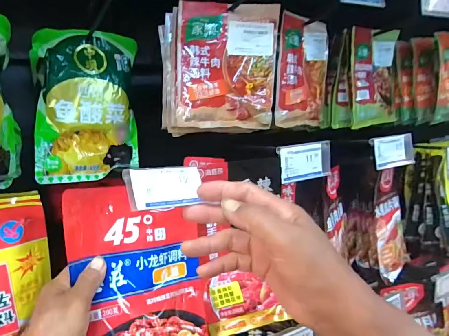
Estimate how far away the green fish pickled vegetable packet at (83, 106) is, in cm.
47.0
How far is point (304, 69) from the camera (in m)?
0.473
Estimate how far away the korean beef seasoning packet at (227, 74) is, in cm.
41.5
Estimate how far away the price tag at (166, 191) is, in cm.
31.5
